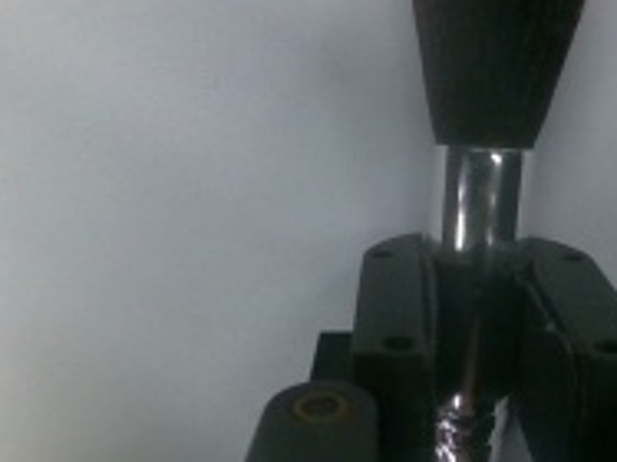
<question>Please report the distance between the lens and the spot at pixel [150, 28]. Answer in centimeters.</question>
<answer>Looks like 10.5 cm.</answer>
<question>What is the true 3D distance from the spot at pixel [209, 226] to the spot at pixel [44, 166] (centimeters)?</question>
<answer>Estimated: 2.6 cm.</answer>
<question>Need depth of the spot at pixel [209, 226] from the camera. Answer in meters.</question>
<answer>Approximately 0.108 m.</answer>
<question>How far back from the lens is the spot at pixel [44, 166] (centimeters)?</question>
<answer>Looks like 11.2 cm.</answer>
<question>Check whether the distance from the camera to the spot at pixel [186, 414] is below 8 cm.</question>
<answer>No.</answer>
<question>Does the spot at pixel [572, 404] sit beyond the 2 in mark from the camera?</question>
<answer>Yes.</answer>
